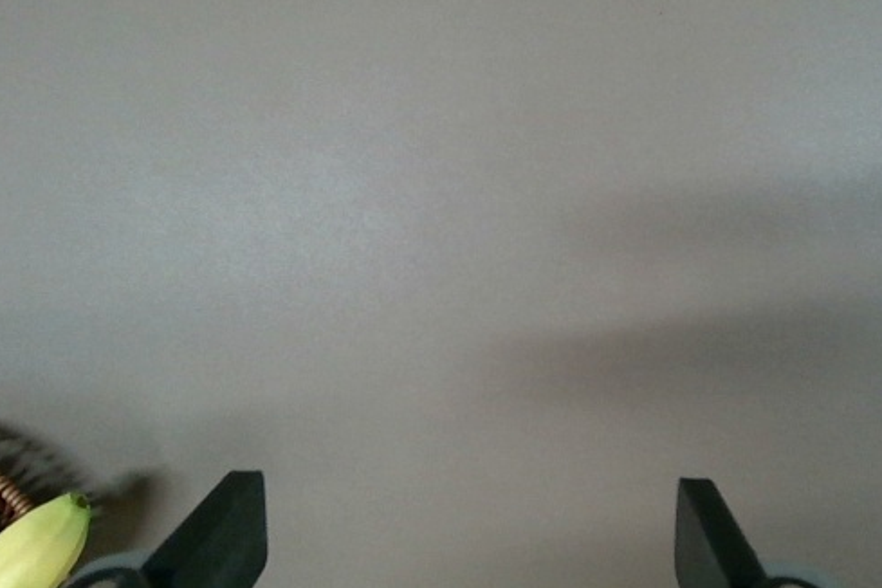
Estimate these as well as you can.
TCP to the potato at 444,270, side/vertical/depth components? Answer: This photo doesn't show any potato.
Align with the banana at 15,563: left or right? Answer: Left.
